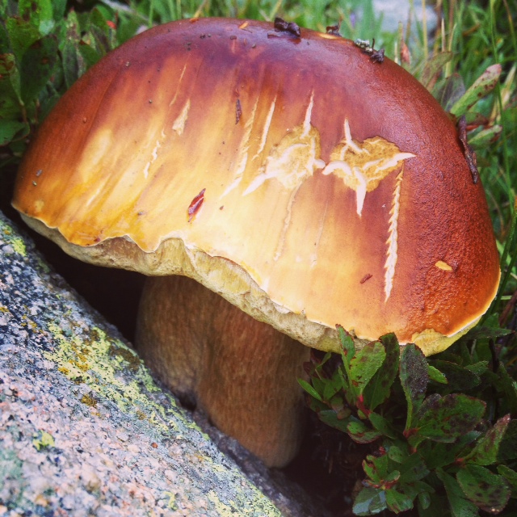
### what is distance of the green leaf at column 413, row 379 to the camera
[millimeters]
approximately 231 mm

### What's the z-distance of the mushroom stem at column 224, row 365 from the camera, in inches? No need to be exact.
approximately 12 in

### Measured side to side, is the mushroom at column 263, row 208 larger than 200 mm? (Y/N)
N

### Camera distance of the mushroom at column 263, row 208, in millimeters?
approximately 237 mm

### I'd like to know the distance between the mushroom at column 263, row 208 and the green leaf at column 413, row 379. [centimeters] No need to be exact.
approximately 7 cm

